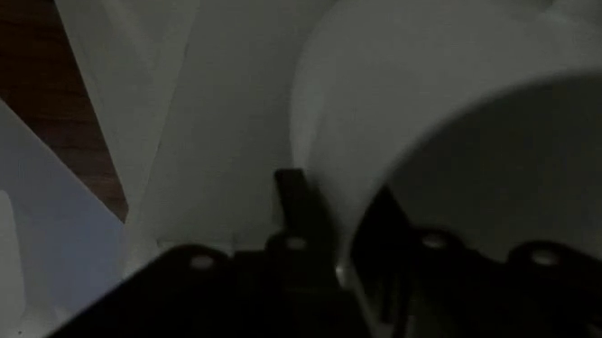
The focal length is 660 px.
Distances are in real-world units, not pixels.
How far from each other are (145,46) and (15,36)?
0.822 m

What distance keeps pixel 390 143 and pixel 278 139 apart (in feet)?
0.359

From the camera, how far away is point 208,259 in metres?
0.120

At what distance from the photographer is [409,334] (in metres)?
0.134

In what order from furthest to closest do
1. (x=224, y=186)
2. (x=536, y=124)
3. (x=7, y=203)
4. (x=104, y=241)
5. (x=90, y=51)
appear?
1. (x=104, y=241)
2. (x=90, y=51)
3. (x=7, y=203)
4. (x=224, y=186)
5. (x=536, y=124)

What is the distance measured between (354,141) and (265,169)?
10.5cm

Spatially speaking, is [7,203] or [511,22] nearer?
[511,22]

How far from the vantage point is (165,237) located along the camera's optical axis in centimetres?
26.1

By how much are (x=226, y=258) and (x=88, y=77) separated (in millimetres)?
277

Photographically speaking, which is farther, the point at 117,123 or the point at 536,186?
the point at 117,123

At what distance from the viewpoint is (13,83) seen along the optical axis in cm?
105.3

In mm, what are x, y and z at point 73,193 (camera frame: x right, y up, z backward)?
(-238, -26, -671)

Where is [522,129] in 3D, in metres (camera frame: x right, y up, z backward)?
(0.067, 0.013, -0.215)

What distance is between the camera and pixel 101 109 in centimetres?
34.2

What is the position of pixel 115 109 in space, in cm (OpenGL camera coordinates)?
(-9.2, 3.0, -32.1)

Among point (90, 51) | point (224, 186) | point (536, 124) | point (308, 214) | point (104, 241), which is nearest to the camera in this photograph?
point (308, 214)

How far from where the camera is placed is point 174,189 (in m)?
0.249

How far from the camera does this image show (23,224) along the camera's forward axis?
0.967ft

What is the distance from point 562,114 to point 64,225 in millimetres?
492

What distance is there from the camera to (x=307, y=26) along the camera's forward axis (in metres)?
0.229

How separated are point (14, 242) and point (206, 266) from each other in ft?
0.644

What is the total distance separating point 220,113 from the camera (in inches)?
9.30

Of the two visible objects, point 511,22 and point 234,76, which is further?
point 234,76
